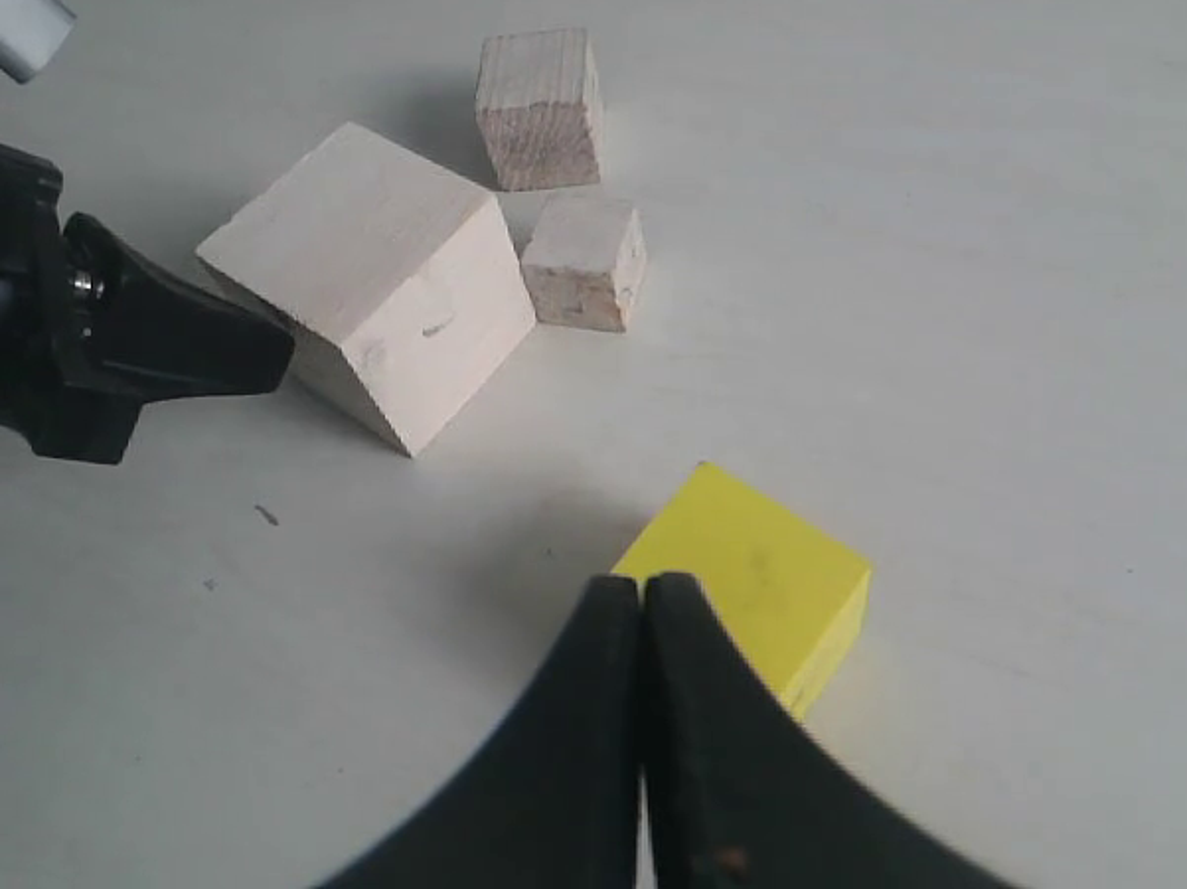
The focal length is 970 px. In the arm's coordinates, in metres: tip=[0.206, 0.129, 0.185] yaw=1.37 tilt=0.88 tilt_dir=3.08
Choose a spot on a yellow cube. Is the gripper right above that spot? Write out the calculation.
Yellow cube: pixel (787, 591)
Going straight down, the gripper lands at: (722, 818)
Offset right in the image ≈ 0.023 m
Offset up in the image ≈ 0.053 m
Image right, in the arm's axes = (cos(yaw), sin(yaw)) = (cos(1.37), sin(1.37)) = (0.199, 0.980)
Image up, in the arm's axes = (-sin(yaw), cos(yaw)) = (-0.980, 0.199)
Move = offset right * image right + offset up * image up = 0.023 * (0.199, 0.980) + 0.053 * (-0.980, 0.199) = (-0.047, 0.033) m
Target = tip + move = (0.206, 0.129) + (-0.047, 0.033) = (0.159, 0.162) m
Length of the move = sqrt((-0.047)^2 + 0.033^2) = 0.057 m
Lined up (within 0.02 m)? 0.057 >= 0.02, so no
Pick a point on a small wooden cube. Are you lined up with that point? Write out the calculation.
Small wooden cube: pixel (384, 255)
Going straight down, the gripper lands at: (722, 818)
Offset right in the image ≈ -0.109 m
Offset up in the image ≈ 0.174 m
Image right, in the arm's axes = (cos(yaw), sin(yaw)) = (cos(1.37), sin(1.37)) = (0.199, 0.980)
Image up, in the arm's axes = (-sin(yaw), cos(yaw)) = (-0.980, 0.199)
Move = offset right * image right + offset up * image up = -0.109 * (0.199, 0.980) + 0.174 * (-0.980, 0.199) = (-0.192, -0.072) m
Target = tip + move = (0.206, 0.129) + (-0.192, -0.072) = (0.014, 0.057) m
Length of the move = sqrt((-0.192)^2 + (-0.072)^2) = 0.205 m
Lined up (within 0.02 m)? 0.205 >= 0.02, so no
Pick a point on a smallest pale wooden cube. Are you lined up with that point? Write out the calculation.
Smallest pale wooden cube: pixel (585, 261)
Going straight down, the gripper lands at: (722, 818)
Offset right in the image ≈ -0.045 m
Offset up in the image ≈ 0.196 m
Image right, in the arm's axes = (cos(yaw), sin(yaw)) = (cos(1.37), sin(1.37)) = (0.199, 0.980)
Image up, in the arm's axes = (-sin(yaw), cos(yaw)) = (-0.980, 0.199)
Move = offset right * image right + offset up * image up = -0.045 * (0.199, 0.980) + 0.196 * (-0.980, 0.199) = (-0.201, -0.005) m
Target = tip + move = (0.206, 0.129) + (-0.201, -0.005) = (0.005, 0.124) m
Length of the move = sqrt((-0.201)^2 + (-0.005)^2) = 0.201 m
Lined up (within 0.02 m)? 0.201 >= 0.02, so no
